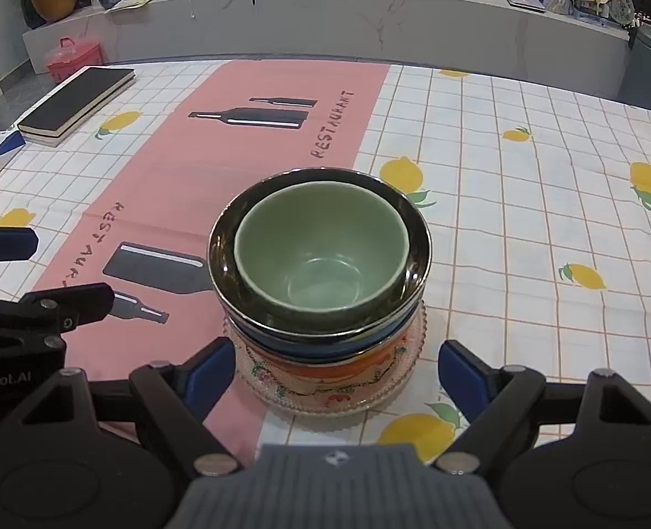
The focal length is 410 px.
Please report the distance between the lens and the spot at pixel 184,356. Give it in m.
0.32 m

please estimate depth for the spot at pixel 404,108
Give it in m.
0.53 m

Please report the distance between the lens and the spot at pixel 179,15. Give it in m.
1.52 m

